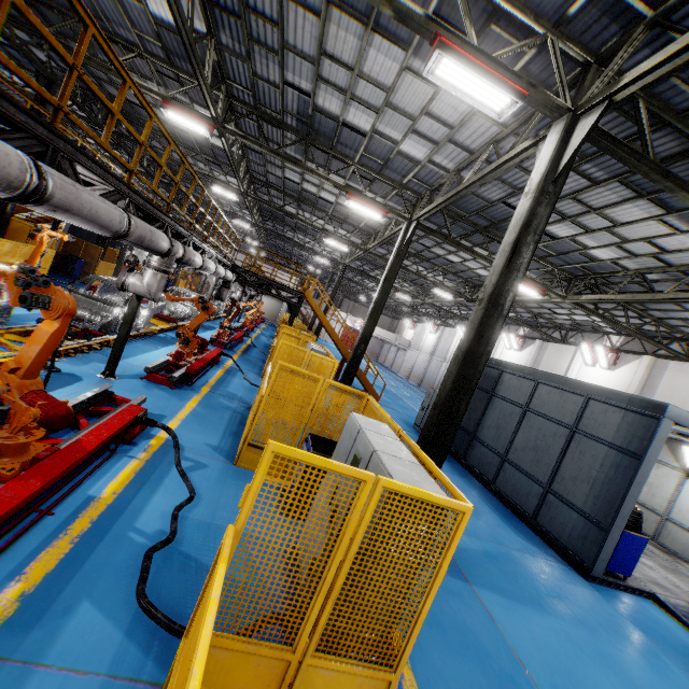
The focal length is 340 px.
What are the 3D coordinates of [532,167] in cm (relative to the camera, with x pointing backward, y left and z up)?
(-920, -501, 473)

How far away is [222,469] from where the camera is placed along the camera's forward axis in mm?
6445

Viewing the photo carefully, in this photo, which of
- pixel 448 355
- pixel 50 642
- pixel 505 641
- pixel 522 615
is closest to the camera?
pixel 50 642

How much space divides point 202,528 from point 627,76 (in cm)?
875

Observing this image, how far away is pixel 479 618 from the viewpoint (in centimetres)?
528

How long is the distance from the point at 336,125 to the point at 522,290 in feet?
32.3

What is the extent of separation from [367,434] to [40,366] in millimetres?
4126

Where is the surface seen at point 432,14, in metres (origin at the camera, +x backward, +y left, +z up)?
(-6.20, -1.58, 5.94)

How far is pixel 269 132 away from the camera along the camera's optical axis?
13336 mm

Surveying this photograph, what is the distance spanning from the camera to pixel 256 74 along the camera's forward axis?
33.1 ft

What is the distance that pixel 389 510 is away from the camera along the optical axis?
3.18m

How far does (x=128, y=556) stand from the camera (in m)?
3.91

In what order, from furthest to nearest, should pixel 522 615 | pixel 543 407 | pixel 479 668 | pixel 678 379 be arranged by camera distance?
pixel 678 379 → pixel 543 407 → pixel 522 615 → pixel 479 668

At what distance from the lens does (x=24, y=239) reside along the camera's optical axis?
15.9 meters

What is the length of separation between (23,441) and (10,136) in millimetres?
3267

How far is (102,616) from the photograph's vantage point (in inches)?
126

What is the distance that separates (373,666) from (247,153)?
1844 cm

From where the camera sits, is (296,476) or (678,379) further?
(678,379)

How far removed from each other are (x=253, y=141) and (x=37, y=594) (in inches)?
508

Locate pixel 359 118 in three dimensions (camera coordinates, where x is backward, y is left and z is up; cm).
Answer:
(-1018, -43, 666)

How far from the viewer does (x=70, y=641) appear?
2.91m

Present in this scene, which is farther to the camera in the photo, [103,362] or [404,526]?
[103,362]

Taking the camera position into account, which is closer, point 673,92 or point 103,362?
point 673,92
